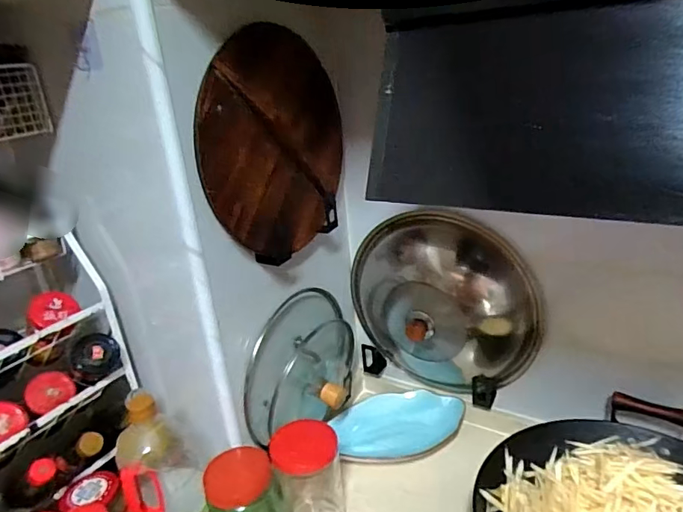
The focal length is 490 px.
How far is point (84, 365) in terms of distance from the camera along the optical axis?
0.732 meters

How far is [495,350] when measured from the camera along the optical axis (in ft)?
2.886

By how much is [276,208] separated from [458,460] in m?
0.563

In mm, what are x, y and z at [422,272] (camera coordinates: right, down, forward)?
(153, 30, 927)

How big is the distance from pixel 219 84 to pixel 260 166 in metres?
0.121

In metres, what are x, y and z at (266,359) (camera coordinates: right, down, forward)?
(-0.120, 0.166, 0.788)

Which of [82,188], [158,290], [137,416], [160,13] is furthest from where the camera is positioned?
[158,290]

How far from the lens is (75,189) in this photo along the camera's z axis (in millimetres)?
737

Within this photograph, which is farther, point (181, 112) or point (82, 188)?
point (82, 188)

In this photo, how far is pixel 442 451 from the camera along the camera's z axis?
92.1 cm

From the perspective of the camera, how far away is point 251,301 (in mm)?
743

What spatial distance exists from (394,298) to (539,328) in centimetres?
27.6

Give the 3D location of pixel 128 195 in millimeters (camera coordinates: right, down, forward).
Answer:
(-342, -98, 788)

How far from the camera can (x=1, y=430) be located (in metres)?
0.685

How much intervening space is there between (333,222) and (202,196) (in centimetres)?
25.9

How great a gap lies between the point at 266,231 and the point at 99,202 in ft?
0.917

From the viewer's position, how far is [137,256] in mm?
807

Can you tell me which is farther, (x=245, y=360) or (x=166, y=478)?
(x=245, y=360)

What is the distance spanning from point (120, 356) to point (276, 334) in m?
0.245

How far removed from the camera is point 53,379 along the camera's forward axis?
0.715 metres

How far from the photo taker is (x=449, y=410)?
0.930 m

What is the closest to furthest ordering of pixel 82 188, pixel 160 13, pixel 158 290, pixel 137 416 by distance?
pixel 160 13 → pixel 137 416 → pixel 82 188 → pixel 158 290
